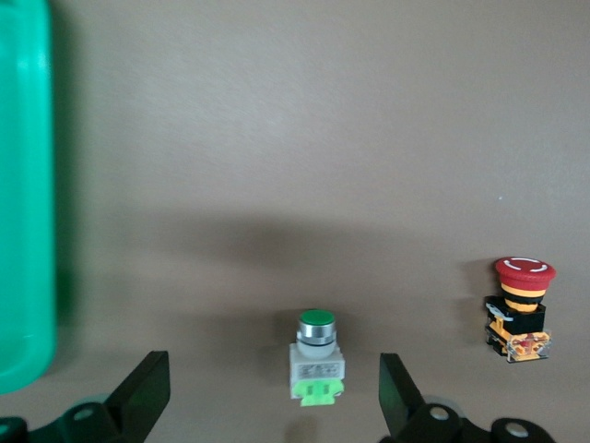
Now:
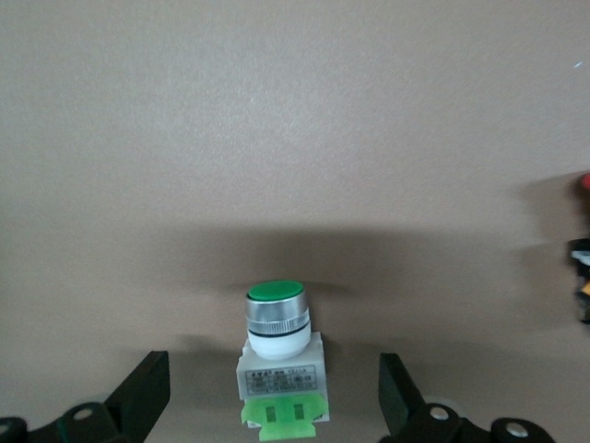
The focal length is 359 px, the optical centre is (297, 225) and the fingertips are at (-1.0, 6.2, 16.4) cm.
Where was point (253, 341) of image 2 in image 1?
[301, 347]
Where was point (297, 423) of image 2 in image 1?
[324, 396]
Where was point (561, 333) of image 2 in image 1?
[475, 349]
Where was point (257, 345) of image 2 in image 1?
[305, 350]
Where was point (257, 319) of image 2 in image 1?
[306, 334]
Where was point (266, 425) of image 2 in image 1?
[306, 397]
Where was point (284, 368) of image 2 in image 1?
[321, 364]
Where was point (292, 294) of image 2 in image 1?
[328, 322]
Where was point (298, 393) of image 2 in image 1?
[327, 379]
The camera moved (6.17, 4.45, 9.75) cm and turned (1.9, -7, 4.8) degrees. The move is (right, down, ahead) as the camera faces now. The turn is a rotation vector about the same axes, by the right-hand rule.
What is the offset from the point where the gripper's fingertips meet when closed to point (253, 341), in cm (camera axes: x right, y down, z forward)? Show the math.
Match in image 1: (301, 347)
Lens distortion: small
With the camera's turn undone = (301, 347) rotated by (-1.9, 7, -4.8) degrees = (356, 359)
Parallax in x = 356 - 253 = 103 px
Pixels from centre = 356 - 297 = 59 px
Depth = (focal length * move right - pixels from centre * move ahead) / parallax = (359 * 6.17 - 59 * 9.75) / 103 = (2215.03 - 575.25) / 103 = 1639.78 / 103 = 15.9 cm
Right of the camera = (x - centre x) * depth / focal length = (253 - 297) * 15.9 / 359 = -1.9 cm
Down from the camera = (y - centre y) * depth / focal length = (341 - 225) * 15.9 / 359 = 5.1 cm
From the fingertips = (right, down, depth) - fingertips = (-1.9, 5.1, 15.9) - (-1.0, 6.2, 16.4) = (-0.9, -1.1, -0.5) cm
Is that point where the fingertips would close? maybe
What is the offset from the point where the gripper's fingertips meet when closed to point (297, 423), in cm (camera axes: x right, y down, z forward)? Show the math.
Match in image 1: (324, 396)
Lens distortion: small
With the camera's turn undone = (324, 396) rotated by (-1.9, 7, -4.8) degrees = (385, 410)
Parallax in x = 385 - 297 = 88 px
Pixels from centre = 385 - 297 = 88 px
Depth = (focal length * move right - pixels from centre * move ahead) / parallax = (359 * 6.17 - 88 * 9.75) / 88 = (2215.03 - 858) / 88 = 1357.03 / 88 = 15.4 cm
Right of the camera = (x - centre x) * depth / focal length = (297 - 297) * 15.4 / 359 = 0.0 cm
Down from the camera = (y - centre y) * depth / focal length = (423 - 225) * 15.4 / 359 = 8.5 cm
From the fingertips = (right, down, depth) - fingertips = (0.0, 8.5, 15.4) - (-1.0, 6.2, 16.4) = (1.0, 2.3, -1.0) cm
Is that point where the fingertips would close? no
